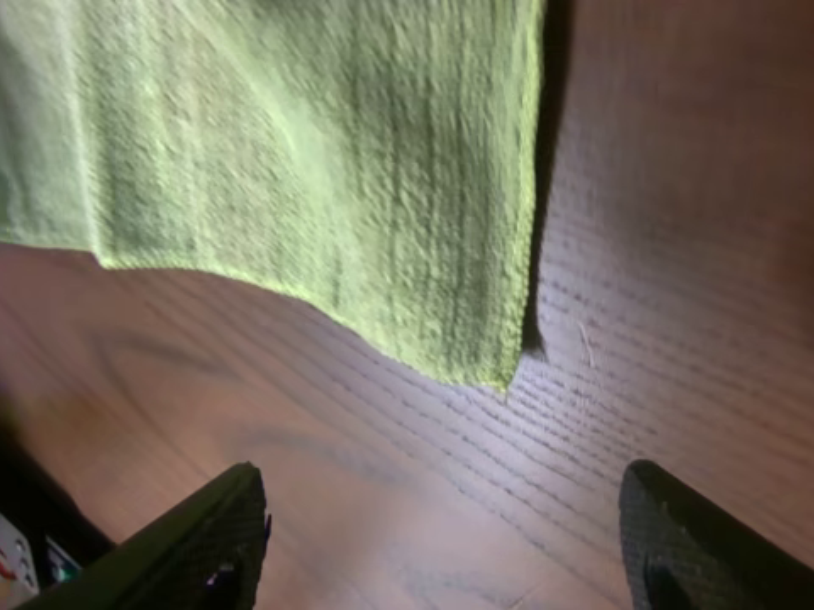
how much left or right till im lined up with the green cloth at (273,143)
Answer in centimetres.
left by 5.1 centimetres
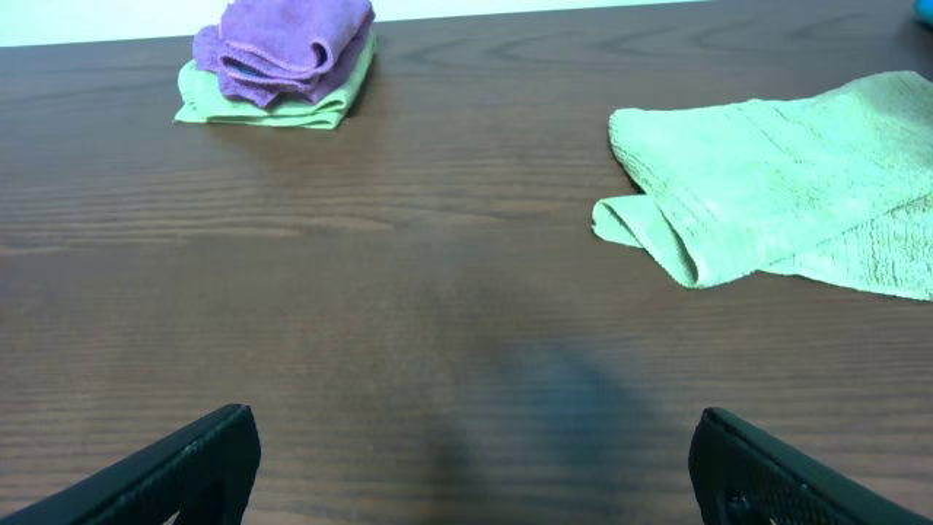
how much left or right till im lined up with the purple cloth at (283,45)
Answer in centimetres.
left by 14.1 centimetres
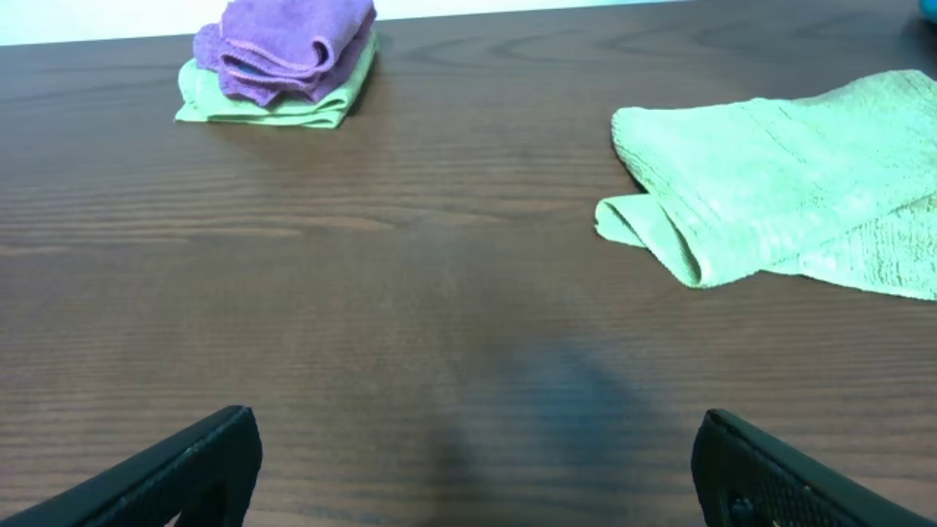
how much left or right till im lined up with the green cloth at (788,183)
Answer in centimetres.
right by 22.4 centimetres
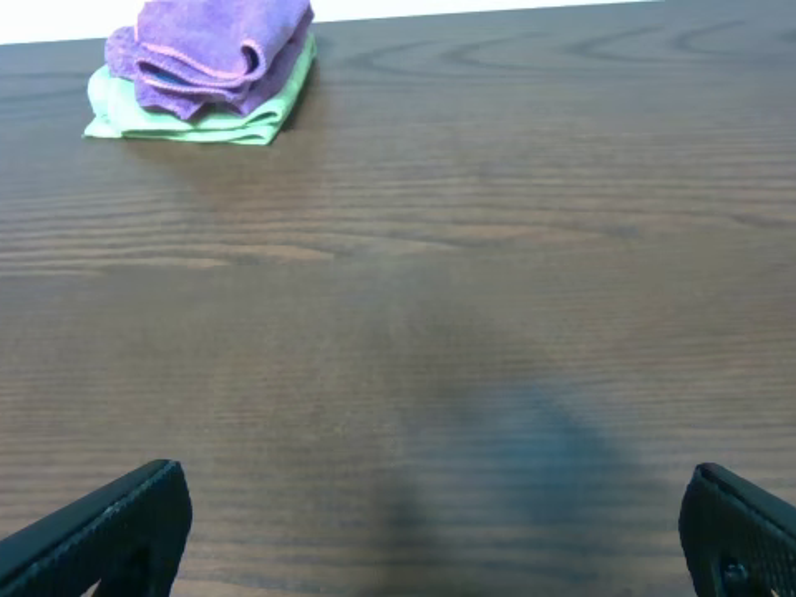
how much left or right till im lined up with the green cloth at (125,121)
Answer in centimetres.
left by 22.6 centimetres
